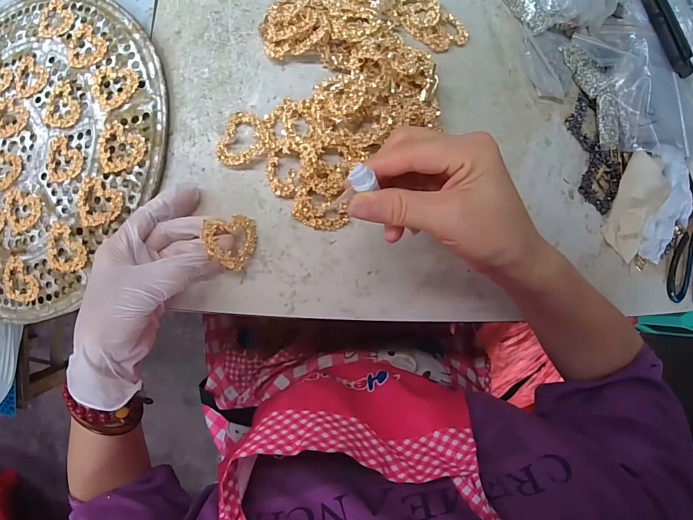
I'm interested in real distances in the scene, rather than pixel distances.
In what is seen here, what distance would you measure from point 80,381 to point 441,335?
412 millimetres

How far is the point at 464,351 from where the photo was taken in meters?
0.510

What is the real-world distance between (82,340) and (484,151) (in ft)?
0.954

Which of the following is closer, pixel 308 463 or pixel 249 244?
pixel 308 463

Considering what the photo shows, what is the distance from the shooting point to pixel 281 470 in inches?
10.50

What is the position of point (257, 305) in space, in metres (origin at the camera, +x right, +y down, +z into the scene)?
(-0.073, 0.038, 0.331)

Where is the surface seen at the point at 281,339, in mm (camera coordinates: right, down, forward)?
(-72, 91, 455)

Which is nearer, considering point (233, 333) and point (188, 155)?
point (188, 155)

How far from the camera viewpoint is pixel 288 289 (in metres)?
0.334

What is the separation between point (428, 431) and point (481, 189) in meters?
0.164

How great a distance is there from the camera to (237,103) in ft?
1.076

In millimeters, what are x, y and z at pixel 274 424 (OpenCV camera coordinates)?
(-44, 110, 255)

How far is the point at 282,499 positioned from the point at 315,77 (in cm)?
33.5

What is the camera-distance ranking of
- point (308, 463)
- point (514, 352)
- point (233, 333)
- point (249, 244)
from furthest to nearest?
point (514, 352) > point (233, 333) > point (249, 244) > point (308, 463)

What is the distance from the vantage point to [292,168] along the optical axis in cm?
32.9

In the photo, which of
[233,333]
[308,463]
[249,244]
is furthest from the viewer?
[233,333]

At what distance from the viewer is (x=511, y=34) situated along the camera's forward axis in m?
0.347

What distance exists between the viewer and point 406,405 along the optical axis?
302 mm

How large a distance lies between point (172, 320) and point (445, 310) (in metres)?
0.966

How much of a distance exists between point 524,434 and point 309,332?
10.64 inches

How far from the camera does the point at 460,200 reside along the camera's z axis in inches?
8.60

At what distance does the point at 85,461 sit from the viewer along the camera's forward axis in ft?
0.920
